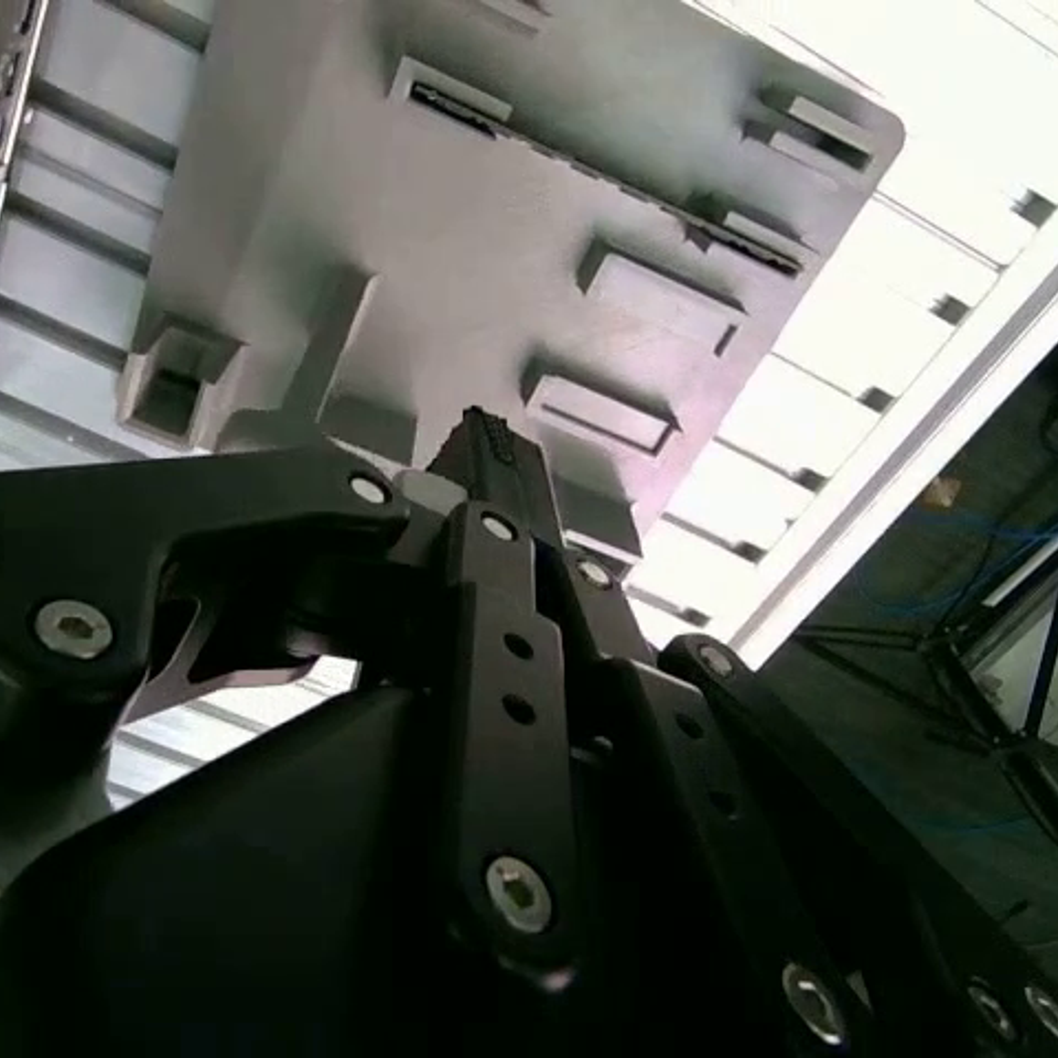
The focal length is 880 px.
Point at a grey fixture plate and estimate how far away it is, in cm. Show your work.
Position in the image: (631, 120)
Endpoints: (186, 137), (796, 303)
Span in pixels = √((796 - 186)² + (303 - 137)²) = 632 px
Actual span ≈ 21.8 cm
Depth = focal length · actual span / span in pixels = 880 · 21.8 / 632 = 30.4 cm
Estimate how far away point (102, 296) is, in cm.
32.5
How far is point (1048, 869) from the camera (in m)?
1.703
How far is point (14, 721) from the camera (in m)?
0.070
